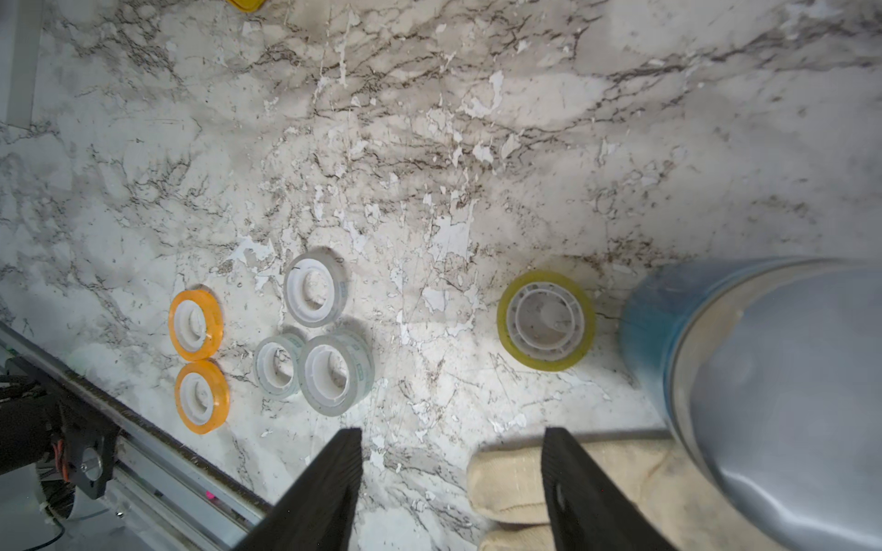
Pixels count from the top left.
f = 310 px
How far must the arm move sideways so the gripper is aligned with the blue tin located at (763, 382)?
2.9 inches right.
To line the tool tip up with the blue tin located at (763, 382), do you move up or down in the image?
Up.
